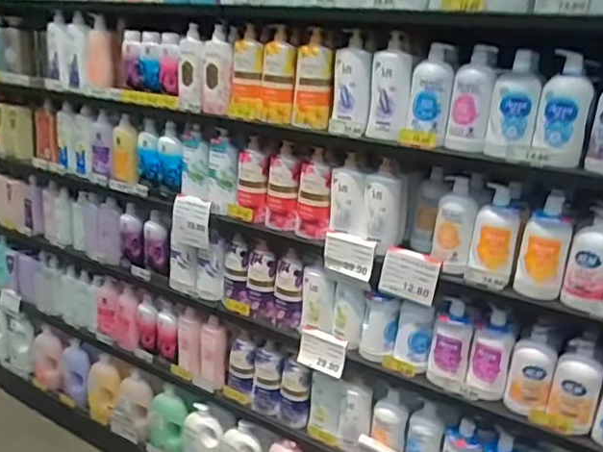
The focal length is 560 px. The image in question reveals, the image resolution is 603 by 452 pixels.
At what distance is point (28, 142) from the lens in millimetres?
2533

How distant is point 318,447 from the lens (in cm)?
194.2

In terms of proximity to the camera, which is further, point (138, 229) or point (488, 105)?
point (138, 229)

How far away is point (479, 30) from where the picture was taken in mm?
1296

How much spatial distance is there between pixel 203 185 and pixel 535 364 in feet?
3.82

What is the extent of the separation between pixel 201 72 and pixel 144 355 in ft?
4.23

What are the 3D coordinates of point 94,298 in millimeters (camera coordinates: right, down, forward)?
(-965, 339, 2591)

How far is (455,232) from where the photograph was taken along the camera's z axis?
1.45 metres

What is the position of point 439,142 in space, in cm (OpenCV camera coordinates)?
(34.4, -20.8, 139.4)

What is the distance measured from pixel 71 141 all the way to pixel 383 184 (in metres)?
1.41

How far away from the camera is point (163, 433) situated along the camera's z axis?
241.3cm

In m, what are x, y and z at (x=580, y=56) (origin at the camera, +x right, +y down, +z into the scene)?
(0.602, -0.366, 1.202)

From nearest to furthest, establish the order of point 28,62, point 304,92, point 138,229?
1. point 304,92
2. point 138,229
3. point 28,62

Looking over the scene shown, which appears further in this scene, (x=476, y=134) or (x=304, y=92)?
(x=304, y=92)

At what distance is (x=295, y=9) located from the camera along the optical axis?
1523 millimetres

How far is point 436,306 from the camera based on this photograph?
1.57 m

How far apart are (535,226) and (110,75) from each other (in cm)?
168.5

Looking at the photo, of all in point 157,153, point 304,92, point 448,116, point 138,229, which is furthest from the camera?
point 138,229

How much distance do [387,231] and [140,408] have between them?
1.49m

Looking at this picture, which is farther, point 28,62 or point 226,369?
point 28,62

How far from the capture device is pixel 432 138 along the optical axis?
1.39 m

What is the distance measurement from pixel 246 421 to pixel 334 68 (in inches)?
55.32

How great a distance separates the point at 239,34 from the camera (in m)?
1.77
